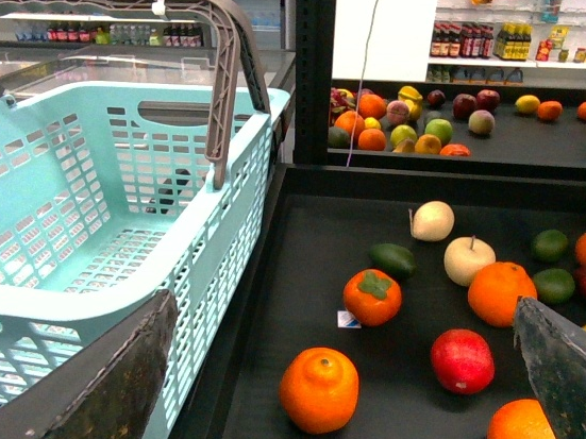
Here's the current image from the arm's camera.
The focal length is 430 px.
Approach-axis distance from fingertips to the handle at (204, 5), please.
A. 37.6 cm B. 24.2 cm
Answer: B
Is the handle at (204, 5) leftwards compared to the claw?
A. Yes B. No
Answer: A
